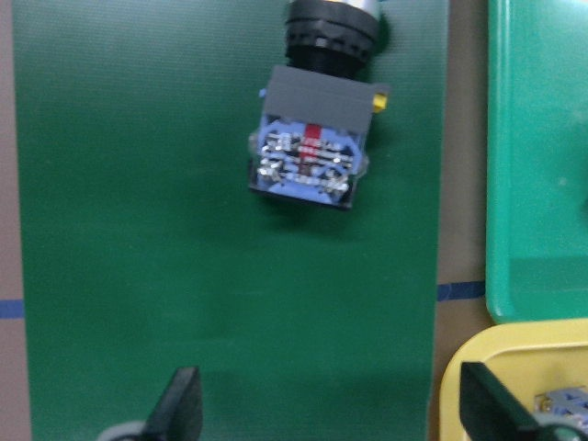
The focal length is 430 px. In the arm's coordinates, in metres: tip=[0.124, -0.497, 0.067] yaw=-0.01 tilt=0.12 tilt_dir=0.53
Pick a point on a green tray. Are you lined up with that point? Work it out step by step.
Green tray: pixel (537, 149)
Going straight down, the gripper lands at: (326, 371)
Gap right in the image: about 0.130 m
Gap up in the image: about 0.089 m
Image right, in the arm's axes = (cos(yaw), sin(yaw)) = (cos(-0.01), sin(-0.01)) = (1.000, -0.010)
Image up, in the arm's axes = (-sin(yaw), cos(yaw)) = (0.010, 1.000)
Move = gap right * image right + gap up * image up = 0.130 * (1.000, -0.010) + 0.089 * (0.010, 1.000) = (0.131, 0.088) m
Target = tip + move = (0.124, -0.497) + (0.131, 0.088) = (0.255, -0.409) m
Distance to move = sqrt(0.131^2 + 0.088^2) = 0.158 m
Lined up (within 0.02 m)? 0.158 >= 0.02, so no
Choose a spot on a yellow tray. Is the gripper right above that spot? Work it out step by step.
Yellow tray: pixel (537, 357)
Going straight down, the gripper lands at: (326, 371)
Gap right in the image: about 0.135 m
Gap up in the image: about -0.030 m, after correcting for the viewing angle (in raw pixels, the point is above the landing spot)
Image right, in the arm's axes = (cos(yaw), sin(yaw)) = (cos(-0.01), sin(-0.01)) = (1.000, -0.010)
Image up, in the arm's axes = (-sin(yaw), cos(yaw)) = (0.010, 1.000)
Move = gap right * image right + gap up * image up = 0.135 * (1.000, -0.010) + (-0.030) * (0.010, 1.000) = (0.135, -0.031) m
Target = tip + move = (0.124, -0.497) + (0.135, -0.031) = (0.259, -0.528) m
Distance to move = sqrt(0.135^2 + (-0.031)^2) = 0.139 m
Lined up (within 0.02 m)? 0.139 >= 0.02, so no
